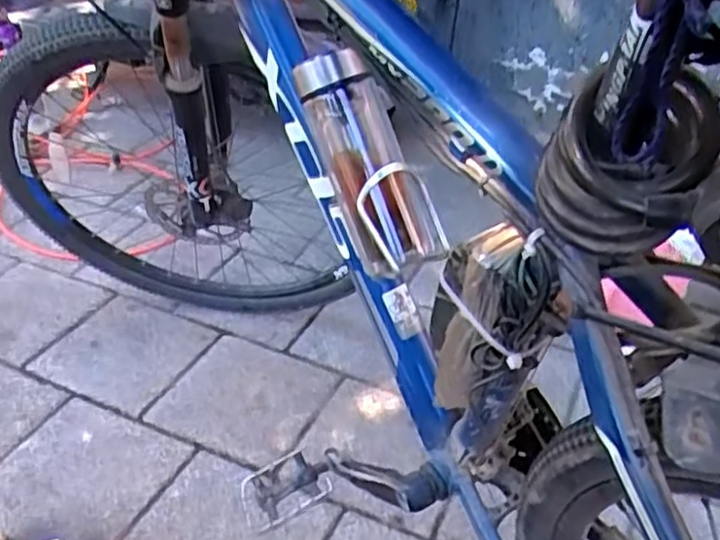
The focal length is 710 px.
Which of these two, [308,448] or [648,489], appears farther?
[308,448]

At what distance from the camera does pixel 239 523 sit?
974mm

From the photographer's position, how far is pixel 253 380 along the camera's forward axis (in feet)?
3.96

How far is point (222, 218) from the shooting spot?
104.8cm

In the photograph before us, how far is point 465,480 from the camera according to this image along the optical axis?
69.8 centimetres

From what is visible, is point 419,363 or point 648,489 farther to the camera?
point 419,363

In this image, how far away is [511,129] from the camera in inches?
17.96

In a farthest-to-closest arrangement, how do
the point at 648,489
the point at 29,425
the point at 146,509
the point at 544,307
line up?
1. the point at 29,425
2. the point at 146,509
3. the point at 544,307
4. the point at 648,489

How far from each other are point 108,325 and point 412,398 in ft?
2.46

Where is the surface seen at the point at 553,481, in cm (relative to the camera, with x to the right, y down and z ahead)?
(14.8, 16.2, 54.1)

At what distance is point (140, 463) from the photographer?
1050mm

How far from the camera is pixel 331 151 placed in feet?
2.16

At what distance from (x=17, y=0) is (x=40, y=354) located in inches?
48.88

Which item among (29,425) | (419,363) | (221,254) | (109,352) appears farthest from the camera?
(221,254)

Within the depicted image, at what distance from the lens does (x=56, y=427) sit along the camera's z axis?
1092mm

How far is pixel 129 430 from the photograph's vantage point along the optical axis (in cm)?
110.2

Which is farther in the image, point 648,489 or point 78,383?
point 78,383

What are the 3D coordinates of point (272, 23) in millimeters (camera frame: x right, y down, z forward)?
(-94, -266, 761)

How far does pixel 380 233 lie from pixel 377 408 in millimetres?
589

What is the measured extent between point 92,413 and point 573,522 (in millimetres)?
816

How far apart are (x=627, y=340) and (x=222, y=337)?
3.200ft

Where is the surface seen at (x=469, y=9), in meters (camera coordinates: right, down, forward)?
(0.314, -0.747, 2.019)

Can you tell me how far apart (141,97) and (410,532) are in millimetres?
1534
